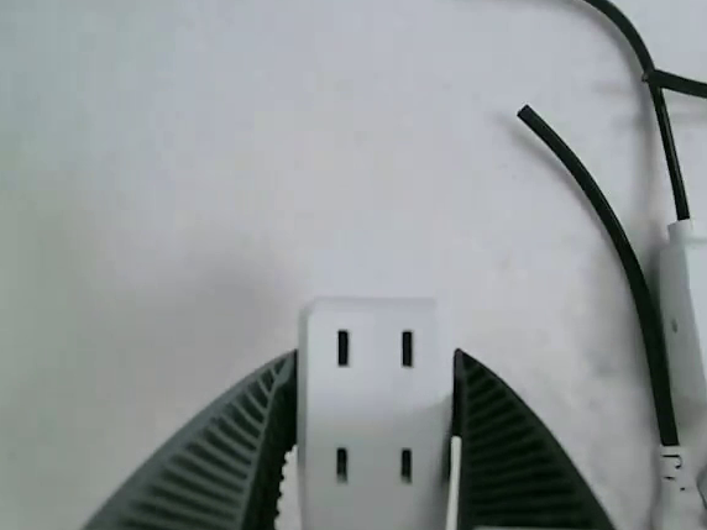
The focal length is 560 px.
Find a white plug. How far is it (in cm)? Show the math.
Position in the image: (373, 367)
Edge pixels: (298, 429), (449, 429)
Size in pixels = 449 - 298 = 151 px
Real size: about 2.8 cm
Distance from the camera = focal length * real size / size in pixels = 560 * 2.8 / 151 = 10.4 cm
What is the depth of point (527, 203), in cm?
16.5
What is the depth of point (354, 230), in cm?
17.2
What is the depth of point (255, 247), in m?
0.18
